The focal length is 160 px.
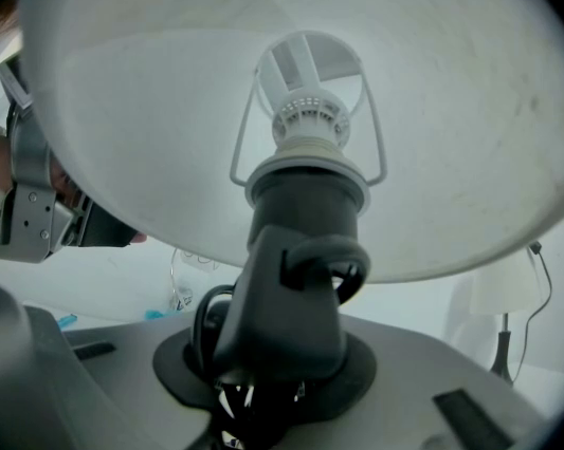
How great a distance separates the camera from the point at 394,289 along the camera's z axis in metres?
0.407

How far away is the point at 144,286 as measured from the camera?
42.1 cm

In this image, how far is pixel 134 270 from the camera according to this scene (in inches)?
15.58

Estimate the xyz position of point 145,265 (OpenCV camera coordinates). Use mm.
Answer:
(-471, 145, 433)

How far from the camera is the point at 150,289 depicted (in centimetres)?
44.1

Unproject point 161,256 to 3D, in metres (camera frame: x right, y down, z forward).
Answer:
(-0.445, 0.118, 0.492)

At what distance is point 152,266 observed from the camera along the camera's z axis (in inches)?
18.00

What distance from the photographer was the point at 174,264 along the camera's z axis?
21.07 inches

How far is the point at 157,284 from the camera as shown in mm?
465

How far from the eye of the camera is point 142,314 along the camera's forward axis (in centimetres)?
39.6

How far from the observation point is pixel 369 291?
43.2 cm

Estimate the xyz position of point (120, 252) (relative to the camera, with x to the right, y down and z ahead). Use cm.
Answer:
(-50.6, 9.1, 35.5)
